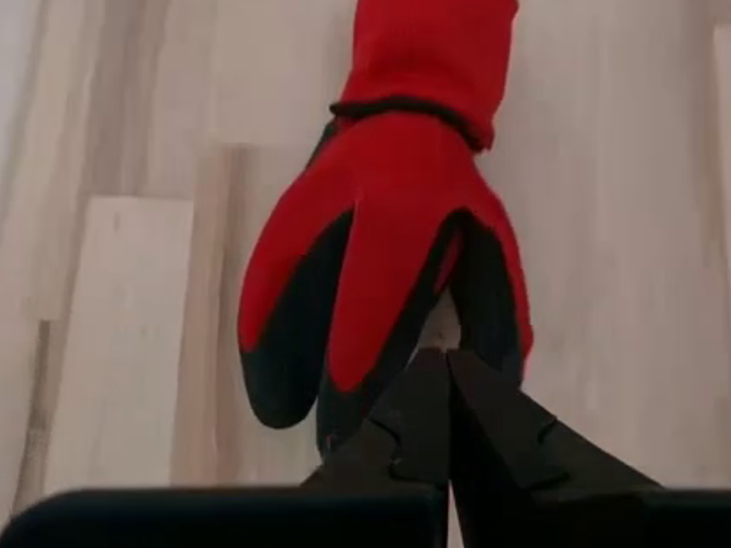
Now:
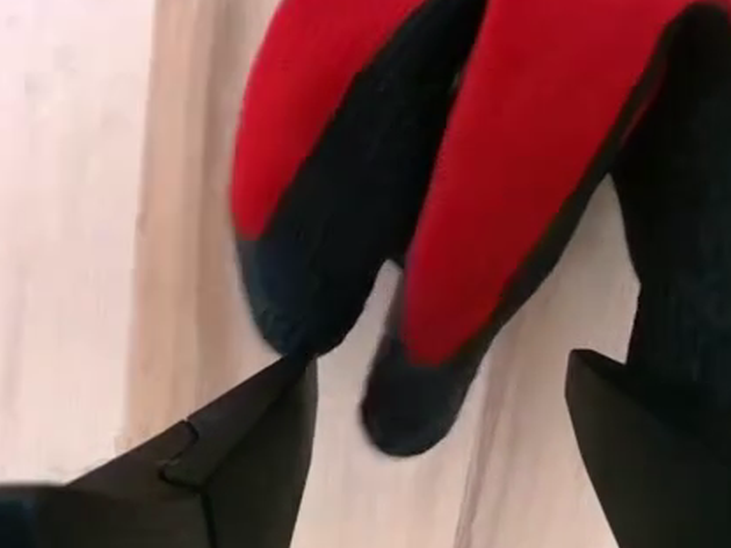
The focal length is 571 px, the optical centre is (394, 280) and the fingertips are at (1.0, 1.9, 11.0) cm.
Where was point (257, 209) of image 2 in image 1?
[253, 332]
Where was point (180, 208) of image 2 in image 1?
[205, 349]
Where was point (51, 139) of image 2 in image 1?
[127, 321]
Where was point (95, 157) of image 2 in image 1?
[153, 327]
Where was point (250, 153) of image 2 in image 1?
[248, 301]
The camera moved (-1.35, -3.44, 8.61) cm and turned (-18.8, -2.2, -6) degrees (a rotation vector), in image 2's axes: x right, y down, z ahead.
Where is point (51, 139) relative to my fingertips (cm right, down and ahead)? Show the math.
Match in image 1: (127, 321)
Lens distortion: small
Corrected for the turn = (127, 321) rotated by (18.8, 2.2, 6) degrees = (151, 103)
Disparity in x = 151 - 51 = 100 px
Pixels from centre = 151 - 394 = -243 px
Depth = (focal length * move right - pixels from centre * move ahead) / disparity = (571 * (-1.35) - (-243) * 8.61) / 100 = (-770.85 - (-2092.23)) / 100 = 1321.38 / 100 = 13.2 cm
Right of the camera = (x - centre x) * depth / focal length = (51 - 394) * 13.2 / 571 = -7.9 cm
Down from the camera = (y - centre y) * depth / focal length = (139 - 280) * 13.2 / 571 = -3.3 cm
Offset = (right, down, depth) - fingertips = (-7.9, -3.3, 13.2) - (1.0, 1.9, 11.0) = (-8.9, -5.2, 2.2) cm
If I closed now, would that point be between the fingertips? no
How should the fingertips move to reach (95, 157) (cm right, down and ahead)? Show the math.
Match in image 1: (153, 327)
Lens distortion: small
Corrected for the turn = (153, 327) rotated by (18.8, 2.2, 6) degrees = (177, 112)
Disparity in x = 177 - 95 = 82 px
Pixels from centre = 177 - 394 = -217 px
Depth = (focal length * move right - pixels from centre * move ahead) / disparity = (571 * (-1.35) - (-217) * 8.61) / 82 = (-770.85 - (-1868.37)) / 82 = 1097.52 / 82 = 13.4 cm
Right of the camera = (x - centre x) * depth / focal length = (95 - 394) * 13.4 / 571 = -7.0 cm
Down from the camera = (y - centre y) * depth / focal length = (157 - 280) * 13.4 / 571 = -2.9 cm
Offset = (right, down, depth) - fingertips = (-7.0, -2.9, 13.4) - (1.0, 1.9, 11.0) = (-8.0, -4.8, 2.4) cm
If I closed now, would that point be between the fingertips? no
